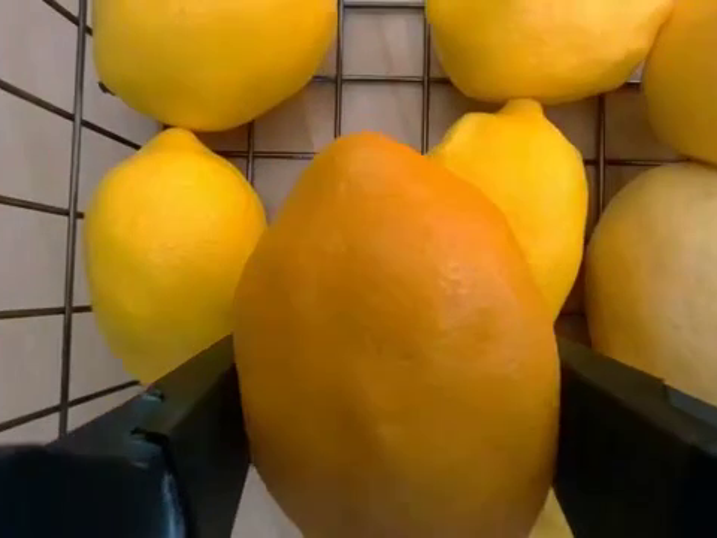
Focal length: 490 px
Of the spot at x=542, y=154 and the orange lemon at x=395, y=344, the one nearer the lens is the orange lemon at x=395, y=344.
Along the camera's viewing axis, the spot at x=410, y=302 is 7.1 cm out.
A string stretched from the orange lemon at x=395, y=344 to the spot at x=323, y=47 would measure 10.0 cm.
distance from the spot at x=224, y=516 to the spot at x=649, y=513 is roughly 6.5 cm
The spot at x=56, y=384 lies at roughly 14.8 cm from the camera.
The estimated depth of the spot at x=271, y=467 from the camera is 8.4 cm.
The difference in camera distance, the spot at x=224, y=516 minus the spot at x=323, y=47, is -5.4 cm.
